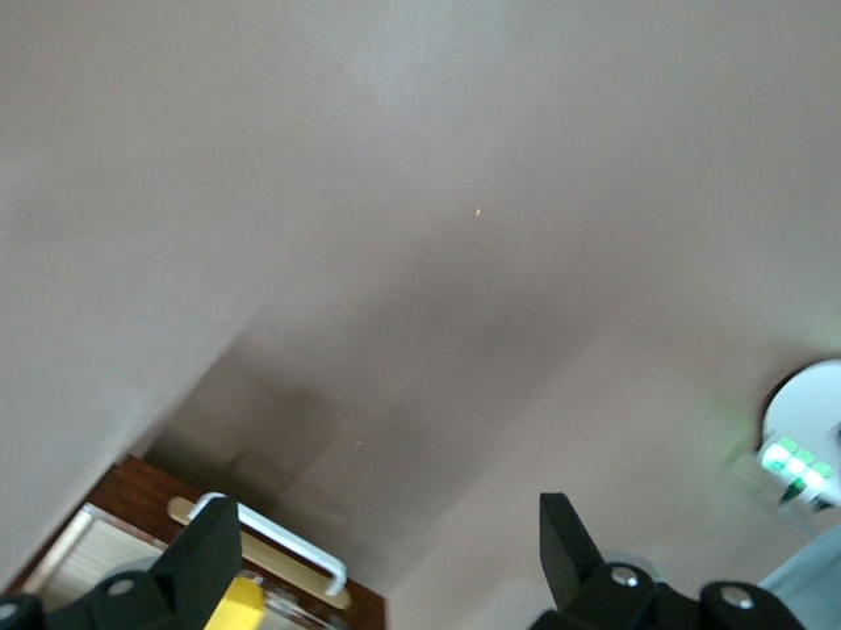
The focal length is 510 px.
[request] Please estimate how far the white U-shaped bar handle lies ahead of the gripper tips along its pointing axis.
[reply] 29.9 cm
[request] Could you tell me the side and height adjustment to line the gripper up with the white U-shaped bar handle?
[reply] left by 15.1 cm, then down by 16.6 cm
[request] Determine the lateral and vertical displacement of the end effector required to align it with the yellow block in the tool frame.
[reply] left by 16.3 cm, then down by 25.6 cm
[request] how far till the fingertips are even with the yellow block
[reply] 29.1 cm
